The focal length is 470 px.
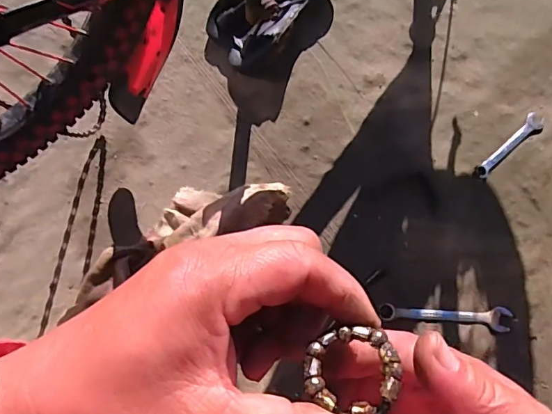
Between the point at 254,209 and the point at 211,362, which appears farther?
the point at 254,209

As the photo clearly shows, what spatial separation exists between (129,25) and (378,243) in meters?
0.450

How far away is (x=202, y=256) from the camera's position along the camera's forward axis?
0.579 ft

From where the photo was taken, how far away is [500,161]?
727mm

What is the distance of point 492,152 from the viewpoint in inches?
28.60

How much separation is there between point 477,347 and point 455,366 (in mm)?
549

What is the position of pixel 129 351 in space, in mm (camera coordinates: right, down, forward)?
(-50, 50, 161)

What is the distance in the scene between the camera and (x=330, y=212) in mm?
724

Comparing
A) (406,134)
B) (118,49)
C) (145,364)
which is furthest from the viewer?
(406,134)

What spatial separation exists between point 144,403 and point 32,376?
46 mm

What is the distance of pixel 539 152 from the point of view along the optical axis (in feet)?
2.388

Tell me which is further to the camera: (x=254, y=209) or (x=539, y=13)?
(x=539, y=13)

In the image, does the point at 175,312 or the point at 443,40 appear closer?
the point at 175,312

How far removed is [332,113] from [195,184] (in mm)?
245

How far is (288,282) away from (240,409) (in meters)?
0.047

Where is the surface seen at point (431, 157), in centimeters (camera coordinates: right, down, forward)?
(24.5, -7.8, 73.8)

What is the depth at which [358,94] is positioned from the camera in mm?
760

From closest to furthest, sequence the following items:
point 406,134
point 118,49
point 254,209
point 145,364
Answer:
1. point 145,364
2. point 118,49
3. point 254,209
4. point 406,134

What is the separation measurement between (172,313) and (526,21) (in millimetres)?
852

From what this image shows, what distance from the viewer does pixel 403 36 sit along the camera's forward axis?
78.0 centimetres

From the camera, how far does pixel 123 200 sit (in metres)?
0.730

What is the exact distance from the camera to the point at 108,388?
16.1 cm

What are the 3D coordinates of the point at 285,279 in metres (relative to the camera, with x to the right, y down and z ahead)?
(0.003, 0.027, 0.176)
